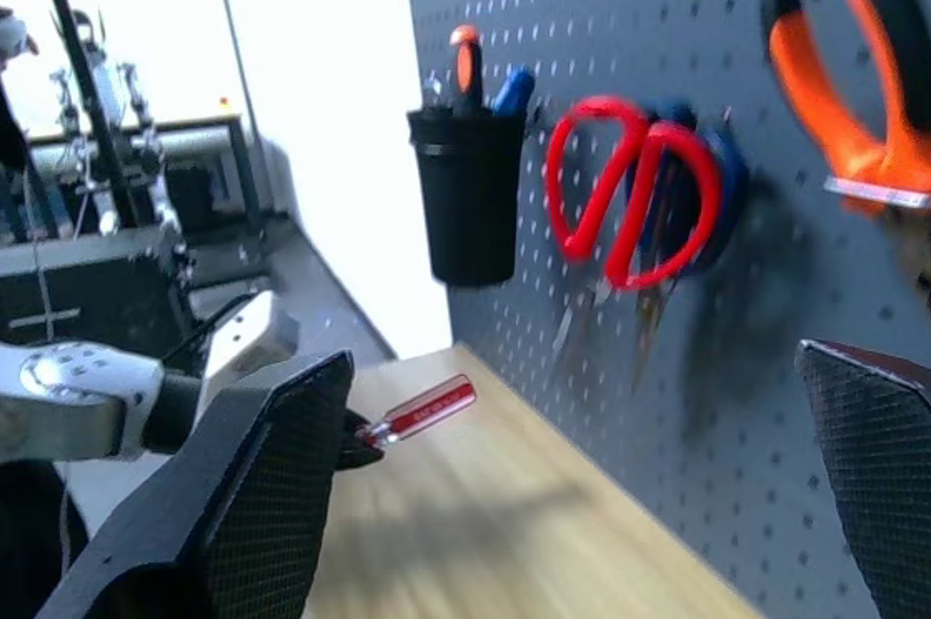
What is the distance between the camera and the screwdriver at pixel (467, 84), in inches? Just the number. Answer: 17.1
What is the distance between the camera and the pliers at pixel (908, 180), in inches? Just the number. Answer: 8.0
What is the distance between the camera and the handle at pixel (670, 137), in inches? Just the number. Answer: 11.8
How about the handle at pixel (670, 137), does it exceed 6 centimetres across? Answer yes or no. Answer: no
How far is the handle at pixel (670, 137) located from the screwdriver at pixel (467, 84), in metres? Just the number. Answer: 0.185
